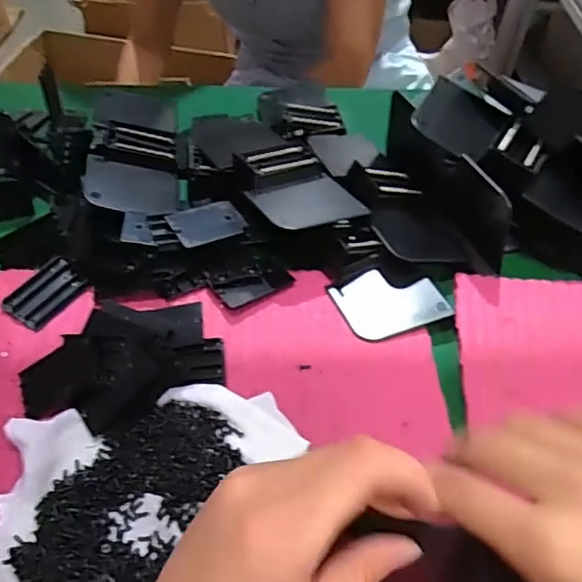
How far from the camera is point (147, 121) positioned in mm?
518

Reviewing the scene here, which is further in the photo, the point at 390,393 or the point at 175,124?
the point at 175,124

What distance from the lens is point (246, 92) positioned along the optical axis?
0.581 metres

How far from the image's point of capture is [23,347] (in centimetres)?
37.8

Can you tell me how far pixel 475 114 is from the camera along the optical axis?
0.447m

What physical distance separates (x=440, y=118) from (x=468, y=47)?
1.356m

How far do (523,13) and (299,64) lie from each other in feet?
1.650

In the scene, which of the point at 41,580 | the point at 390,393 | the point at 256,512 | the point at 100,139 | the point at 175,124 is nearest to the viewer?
the point at 256,512

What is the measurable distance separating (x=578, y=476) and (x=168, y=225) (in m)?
0.315

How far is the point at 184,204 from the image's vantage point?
1.555ft

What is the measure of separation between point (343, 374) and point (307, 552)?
20.0 centimetres

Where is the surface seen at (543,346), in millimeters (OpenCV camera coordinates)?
(174, 39, 396)

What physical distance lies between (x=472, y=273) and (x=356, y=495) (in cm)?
29.1

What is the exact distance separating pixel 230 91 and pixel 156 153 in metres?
0.126

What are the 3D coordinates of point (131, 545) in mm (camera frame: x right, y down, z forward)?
(-84, 135, 295)

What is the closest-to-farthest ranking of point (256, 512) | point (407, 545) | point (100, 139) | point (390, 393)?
point (256, 512) < point (407, 545) < point (390, 393) < point (100, 139)

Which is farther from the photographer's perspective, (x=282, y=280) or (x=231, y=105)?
(x=231, y=105)

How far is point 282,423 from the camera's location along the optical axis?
34.6 centimetres

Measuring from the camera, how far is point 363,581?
0.686ft

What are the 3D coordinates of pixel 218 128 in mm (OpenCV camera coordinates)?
(-62, -137, 500)

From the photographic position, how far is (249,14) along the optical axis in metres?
0.810

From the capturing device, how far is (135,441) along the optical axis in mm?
327

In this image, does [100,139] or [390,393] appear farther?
[100,139]
